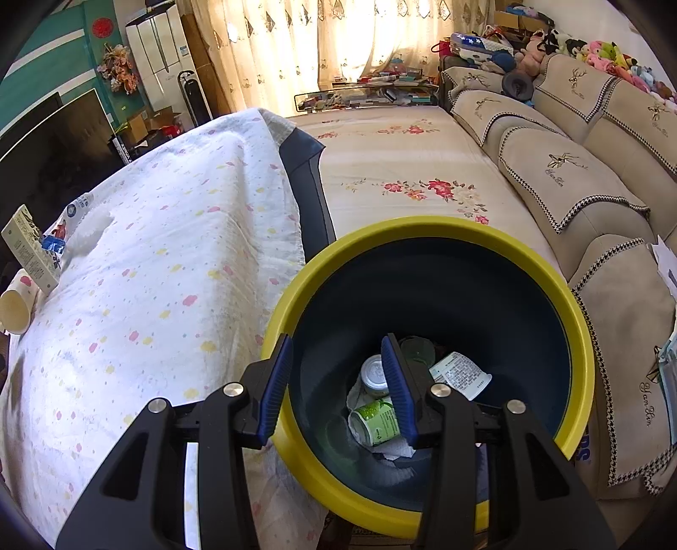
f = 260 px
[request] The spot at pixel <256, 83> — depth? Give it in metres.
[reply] 2.009 metres
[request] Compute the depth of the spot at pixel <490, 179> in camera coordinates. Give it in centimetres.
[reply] 102.1 centimetres
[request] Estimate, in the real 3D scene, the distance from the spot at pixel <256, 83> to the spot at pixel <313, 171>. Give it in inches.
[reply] 97.1 inches
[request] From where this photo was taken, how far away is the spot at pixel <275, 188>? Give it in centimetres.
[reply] 27.7 centimetres
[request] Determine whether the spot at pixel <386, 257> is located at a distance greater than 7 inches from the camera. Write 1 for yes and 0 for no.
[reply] 1
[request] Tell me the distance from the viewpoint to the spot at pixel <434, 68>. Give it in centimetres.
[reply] 177.2 centimetres
